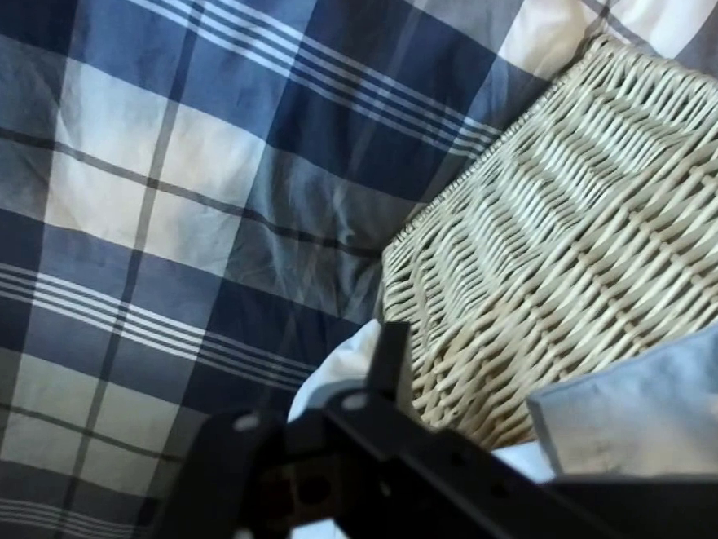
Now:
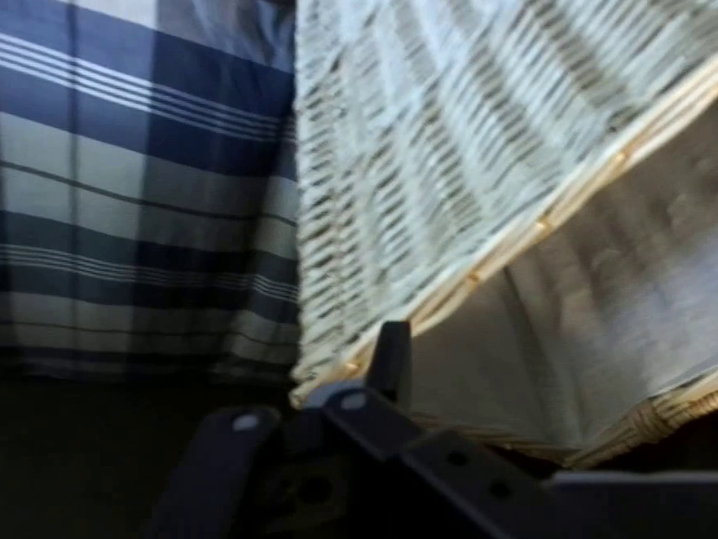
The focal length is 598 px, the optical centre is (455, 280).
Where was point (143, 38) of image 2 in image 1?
[209, 286]
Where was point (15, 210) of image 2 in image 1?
[10, 459]
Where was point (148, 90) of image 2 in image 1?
[200, 338]
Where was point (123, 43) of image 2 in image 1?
[185, 290]
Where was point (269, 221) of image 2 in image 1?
hidden
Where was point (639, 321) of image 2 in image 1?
out of view
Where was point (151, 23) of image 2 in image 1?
[221, 271]
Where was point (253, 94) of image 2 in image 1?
[316, 347]
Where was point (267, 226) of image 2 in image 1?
hidden
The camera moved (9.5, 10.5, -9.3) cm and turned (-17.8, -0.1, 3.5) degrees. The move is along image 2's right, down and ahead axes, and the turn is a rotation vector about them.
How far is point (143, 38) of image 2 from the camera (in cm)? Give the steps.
Same point in image 1: (209, 286)
Lens distortion: small
With the camera's turn undone = (209, 286) rotated by (17.8, 0.1, -3.5) degrees = (195, 111)
Parallax in y = 111 − 38 = 73 px
Pixels from centre = 111 − 280 = -169 px
Depth = (focal length × move down − pixels from centre × move ahead) ÷ parallax = (598 × 10.5 − (-169) × (-9.3)) ÷ 73 = (6279 − 1571.7) ÷ 73 = 4707.3 ÷ 73 = 64.5 cm
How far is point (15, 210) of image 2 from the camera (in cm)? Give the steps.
Same point in image 1: (10, 459)
Lens distortion: small
With the camera's turn undone = (10, 459) rotated by (17.8, 0.1, -3.5) degrees = (39, 293)
Parallax in y = 293 − 210 = 83 px
Pixels from centre = 293 − 280 = 13 px
Depth = (focal length × move down − pixels from centre × move ahead) ÷ parallax = (598 × 10.5 − 13 × (-9.3)) ÷ 83 = (6279 − (-120.9)) ÷ 83 = 6399.9 ÷ 83 = 77.1 cm
